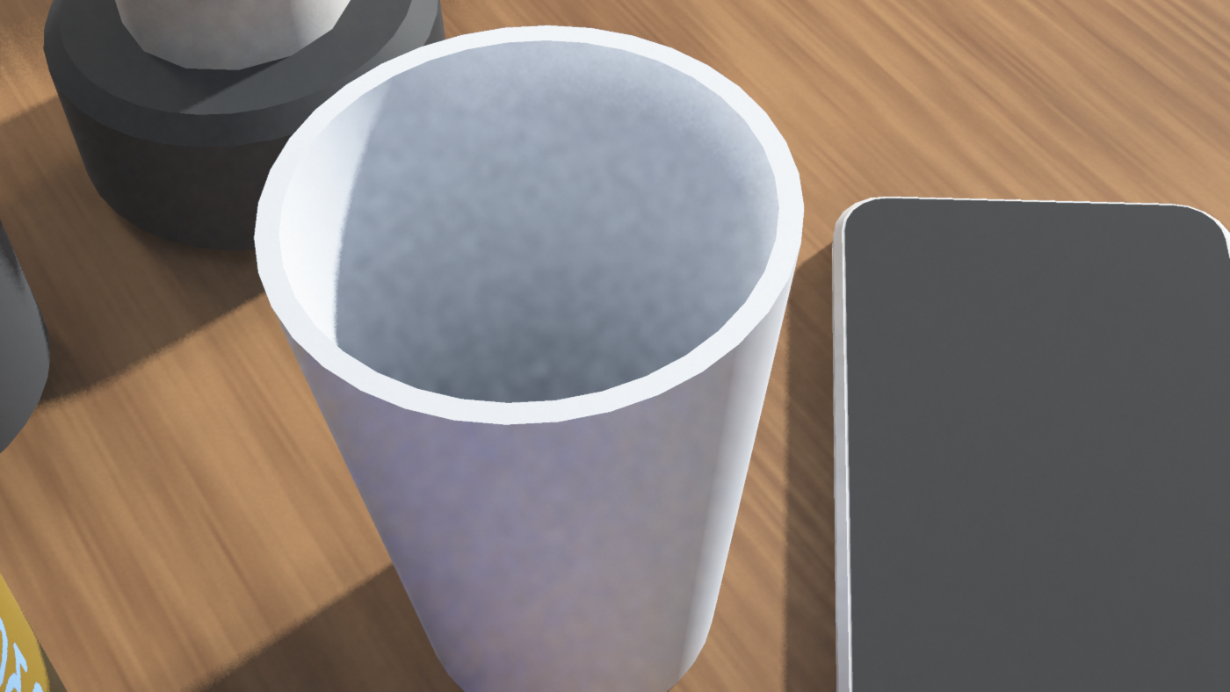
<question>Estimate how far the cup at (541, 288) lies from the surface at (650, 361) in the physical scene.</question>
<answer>20 millimeters</answer>
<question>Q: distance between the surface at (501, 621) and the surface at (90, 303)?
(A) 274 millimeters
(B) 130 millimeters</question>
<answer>B</answer>
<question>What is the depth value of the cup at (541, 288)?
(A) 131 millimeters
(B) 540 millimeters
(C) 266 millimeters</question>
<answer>C</answer>
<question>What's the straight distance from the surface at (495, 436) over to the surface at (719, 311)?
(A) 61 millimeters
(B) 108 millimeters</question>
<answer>A</answer>
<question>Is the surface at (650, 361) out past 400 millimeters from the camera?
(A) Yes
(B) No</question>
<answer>B</answer>
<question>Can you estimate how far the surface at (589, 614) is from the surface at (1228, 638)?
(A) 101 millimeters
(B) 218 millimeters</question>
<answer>A</answer>
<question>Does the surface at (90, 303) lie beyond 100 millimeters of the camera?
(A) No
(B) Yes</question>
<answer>B</answer>
